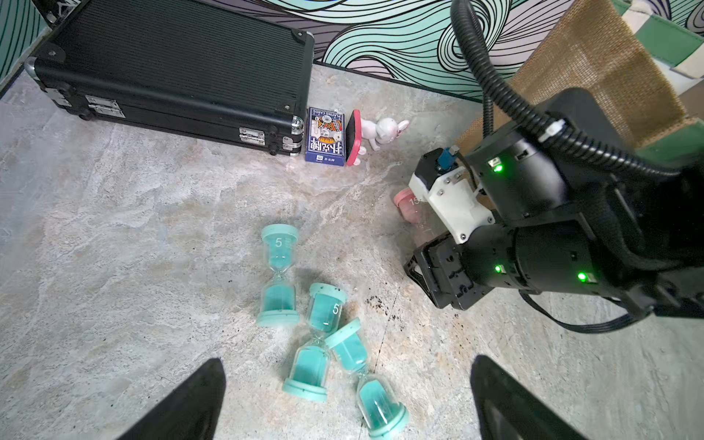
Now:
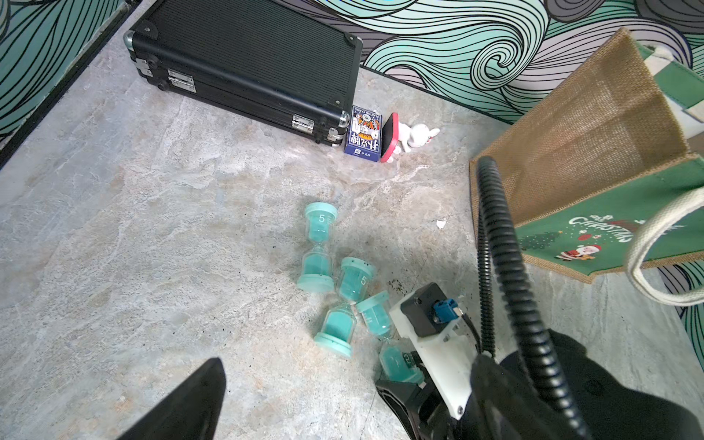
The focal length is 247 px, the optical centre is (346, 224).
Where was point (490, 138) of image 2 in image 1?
[466, 123]
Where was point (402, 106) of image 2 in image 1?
[367, 100]
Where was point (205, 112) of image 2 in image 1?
[141, 137]
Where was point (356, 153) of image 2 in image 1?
[319, 160]
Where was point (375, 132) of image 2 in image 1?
[338, 134]
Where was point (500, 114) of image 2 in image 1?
[475, 95]
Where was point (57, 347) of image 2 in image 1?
out of view
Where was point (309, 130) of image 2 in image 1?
[261, 142]
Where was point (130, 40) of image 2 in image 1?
[32, 68]
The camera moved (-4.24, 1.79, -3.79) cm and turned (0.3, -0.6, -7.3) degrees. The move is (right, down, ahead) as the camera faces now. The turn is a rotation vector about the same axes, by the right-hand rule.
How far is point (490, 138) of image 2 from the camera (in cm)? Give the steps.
Same point in image 1: (466, 123)
Lens distortion: small
With the camera's turn undone = (466, 123) rotated by (-0.3, 0.6, 7.3) degrees = (481, 140)
Disparity in x = 481 - 490 = -9 px, too small to triangulate
Estimated depth: about 54.6 cm
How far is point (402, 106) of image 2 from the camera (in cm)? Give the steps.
Same point in image 1: (367, 100)
Lens distortion: small, but non-square pixels can throw off triangulation
Estimated depth: about 50.1 cm
